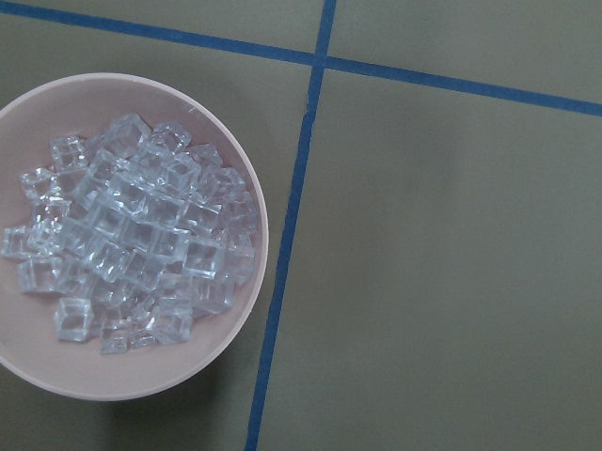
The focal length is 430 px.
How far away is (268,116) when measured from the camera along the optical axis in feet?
1.19

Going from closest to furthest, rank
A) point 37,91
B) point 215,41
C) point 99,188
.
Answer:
1. point 37,91
2. point 99,188
3. point 215,41

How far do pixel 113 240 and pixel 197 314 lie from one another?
79mm

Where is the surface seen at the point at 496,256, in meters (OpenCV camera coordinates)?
(0.162, 0.027, 0.364)

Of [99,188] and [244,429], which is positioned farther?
[244,429]

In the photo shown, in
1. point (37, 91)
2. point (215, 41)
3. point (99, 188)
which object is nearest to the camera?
point (37, 91)

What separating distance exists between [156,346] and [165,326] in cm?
1.6

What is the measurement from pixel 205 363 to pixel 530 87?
1.092 ft

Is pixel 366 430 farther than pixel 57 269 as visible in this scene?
Yes

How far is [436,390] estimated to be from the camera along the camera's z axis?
14.39 inches

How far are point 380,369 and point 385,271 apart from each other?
8.3cm

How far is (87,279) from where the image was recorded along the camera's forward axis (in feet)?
1.03

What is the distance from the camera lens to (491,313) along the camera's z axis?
1.196 ft

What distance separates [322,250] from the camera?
363 mm

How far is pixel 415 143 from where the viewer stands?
36.2 cm

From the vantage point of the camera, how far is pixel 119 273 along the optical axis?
1.020 feet

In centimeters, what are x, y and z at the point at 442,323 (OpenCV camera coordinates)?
(11.8, 8.4, 36.5)

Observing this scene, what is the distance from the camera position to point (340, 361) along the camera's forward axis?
0.36m

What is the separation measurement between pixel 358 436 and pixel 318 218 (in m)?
0.19

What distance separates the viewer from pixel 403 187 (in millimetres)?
363

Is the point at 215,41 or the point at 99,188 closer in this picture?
the point at 99,188

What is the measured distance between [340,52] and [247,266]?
0.636 ft

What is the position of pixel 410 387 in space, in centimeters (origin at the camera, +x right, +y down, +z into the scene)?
(9.1, 13.8, 36.5)
